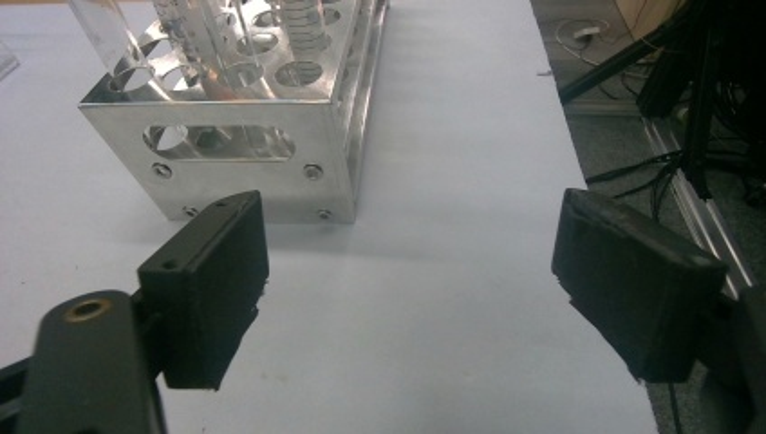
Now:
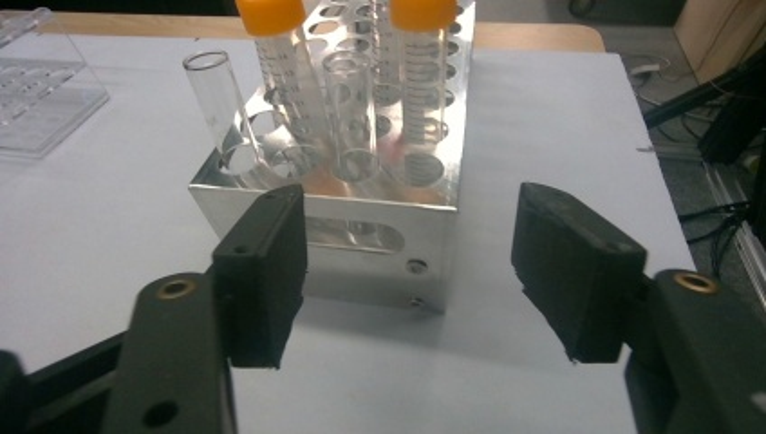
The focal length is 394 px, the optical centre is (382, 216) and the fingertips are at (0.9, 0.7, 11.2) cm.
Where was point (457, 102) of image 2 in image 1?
[343, 18]
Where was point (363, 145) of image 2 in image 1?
[249, 59]
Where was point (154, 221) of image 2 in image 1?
[70, 171]
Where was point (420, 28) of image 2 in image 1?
out of view
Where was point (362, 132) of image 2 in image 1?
[250, 49]
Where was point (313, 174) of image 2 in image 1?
[202, 86]
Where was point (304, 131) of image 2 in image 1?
[195, 51]
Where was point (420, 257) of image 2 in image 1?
[313, 161]
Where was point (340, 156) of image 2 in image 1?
[228, 69]
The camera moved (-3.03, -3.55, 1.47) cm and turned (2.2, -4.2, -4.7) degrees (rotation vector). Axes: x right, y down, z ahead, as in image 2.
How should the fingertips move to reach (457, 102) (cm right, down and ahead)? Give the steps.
Same point in image 1: (343, 18)
Lens distortion: small
With the camera's turn undone = (343, 18) rotated by (-2.2, 4.2, 4.7) degrees = (388, 36)
Disparity in x = 388 - 457 = -69 px
Pixels from centre = 388 - 382 = 6 px
Depth = (focal length · move right - pixels from centre · move ahead) / disparity = (394 · (-3.03) - 6 · 1.47) / (-69) = (-1193.82 - 8.82) / (-69) = -1202.64 / (-69) = 17.4 cm
Right of the camera = (x - centre x) · depth / focal length = (457 - 382) · 17.4 / 394 = 3.3 cm
Down from the camera = (y - centre y) · depth / focal length = (102 - 216) · 17.4 / 394 = -5.0 cm
Offset = (right, down, depth) - fingertips = (3.3, -5.0, 17.4) - (0.9, 0.7, 11.2) = (2.4, -5.7, 6.2) cm
Would the fingertips close on that exact spot? no
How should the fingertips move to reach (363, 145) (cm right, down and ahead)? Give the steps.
Same point in image 1: (249, 59)
Lens distortion: small
With the camera's turn undone = (249, 59) rotated by (-2.2, 4.2, 4.7) degrees = (294, 70)
Disparity in y = 70 - 145 = -75 px
Pixels from centre = 70 - 216 = -146 px
Depth = (focal length · move down - pixels from centre · move ahead) / disparity = (394 · (-3.55) - (-146) · 1.47) / (-75) = (-1398.7 - (-214.62)) / (-75) = -1184.08 / (-75) = 15.8 cm
Right of the camera = (x - centre x) · depth / focal length = (363 - 382) · 15.8 / 394 = -0.8 cm
Down from the camera = (y - centre y) · depth / focal length = (145 - 216) · 15.8 / 394 = -2.8 cm
Offset = (right, down, depth) - fingertips = (-0.8, -2.8, 15.8) - (0.9, 0.7, 11.2) = (-1.7, -3.5, 4.6) cm
Would the fingertips close on that exact spot? no
